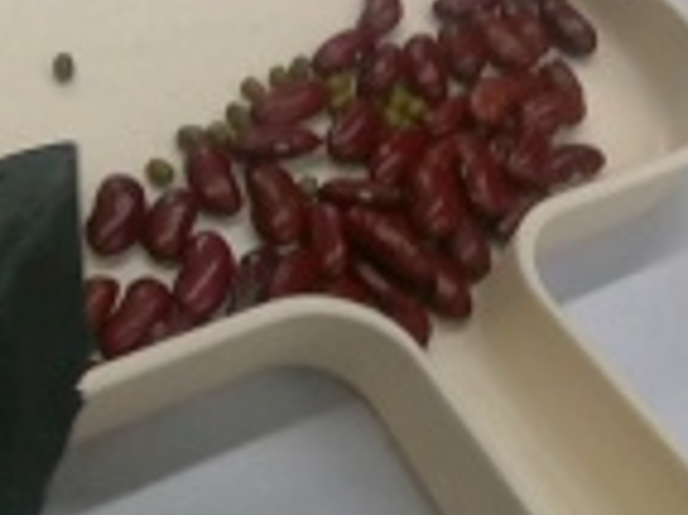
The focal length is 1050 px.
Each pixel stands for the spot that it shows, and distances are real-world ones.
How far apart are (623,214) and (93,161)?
3.76 inches

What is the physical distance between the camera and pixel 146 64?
0.195 m

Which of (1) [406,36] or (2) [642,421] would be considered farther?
(1) [406,36]

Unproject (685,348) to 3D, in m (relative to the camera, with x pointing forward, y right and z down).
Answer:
(0.181, 0.058, 0.015)

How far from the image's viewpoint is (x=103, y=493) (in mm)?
144

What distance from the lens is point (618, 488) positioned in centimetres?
15.7

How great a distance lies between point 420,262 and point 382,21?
0.064 meters

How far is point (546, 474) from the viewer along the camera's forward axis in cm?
15.9

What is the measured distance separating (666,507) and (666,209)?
67 millimetres

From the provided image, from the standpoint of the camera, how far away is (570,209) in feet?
0.572

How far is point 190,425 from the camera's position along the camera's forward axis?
0.502ft

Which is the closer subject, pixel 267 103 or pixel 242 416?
pixel 242 416

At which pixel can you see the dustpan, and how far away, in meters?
(526, 421), 0.163 meters

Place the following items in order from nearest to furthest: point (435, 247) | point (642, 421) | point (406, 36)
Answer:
point (642, 421)
point (435, 247)
point (406, 36)

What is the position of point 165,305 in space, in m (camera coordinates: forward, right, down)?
(0.161, -0.028, 0.007)

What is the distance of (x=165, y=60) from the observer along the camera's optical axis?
197 millimetres

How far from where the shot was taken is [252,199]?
177mm

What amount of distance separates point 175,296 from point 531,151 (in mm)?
72
